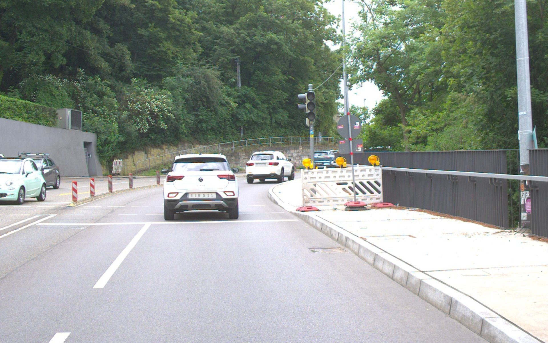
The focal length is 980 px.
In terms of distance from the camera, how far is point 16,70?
230 feet

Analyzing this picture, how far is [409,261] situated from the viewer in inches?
483

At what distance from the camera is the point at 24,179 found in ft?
101

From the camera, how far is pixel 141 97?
67.8m

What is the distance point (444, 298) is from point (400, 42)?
1359 inches

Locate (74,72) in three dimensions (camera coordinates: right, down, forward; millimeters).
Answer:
(-13738, -6601, 67862)

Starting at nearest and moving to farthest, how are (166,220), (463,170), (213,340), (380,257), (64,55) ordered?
(213,340), (380,257), (463,170), (166,220), (64,55)

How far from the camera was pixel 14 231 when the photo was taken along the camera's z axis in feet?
65.0

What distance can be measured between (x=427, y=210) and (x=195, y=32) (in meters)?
56.5

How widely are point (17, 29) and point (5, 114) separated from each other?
80.4ft

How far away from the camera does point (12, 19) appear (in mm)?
62321

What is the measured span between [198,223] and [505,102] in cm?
766

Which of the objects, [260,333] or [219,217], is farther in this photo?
[219,217]

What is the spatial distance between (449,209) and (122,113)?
47610 millimetres

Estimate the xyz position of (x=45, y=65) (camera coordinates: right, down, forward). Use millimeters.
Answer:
(-16307, -7330, 70380)

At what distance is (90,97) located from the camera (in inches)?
2605

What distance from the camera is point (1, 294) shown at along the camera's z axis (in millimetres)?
10920

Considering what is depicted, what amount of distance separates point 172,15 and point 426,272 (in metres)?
65.6

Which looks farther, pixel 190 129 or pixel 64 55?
pixel 190 129

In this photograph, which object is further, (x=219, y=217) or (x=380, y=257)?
(x=219, y=217)

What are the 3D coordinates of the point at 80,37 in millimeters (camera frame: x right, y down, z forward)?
(-12191, -8210, 62042)

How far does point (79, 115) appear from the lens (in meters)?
61.1

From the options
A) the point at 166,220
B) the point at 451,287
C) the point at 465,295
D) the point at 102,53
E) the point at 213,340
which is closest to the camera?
the point at 213,340
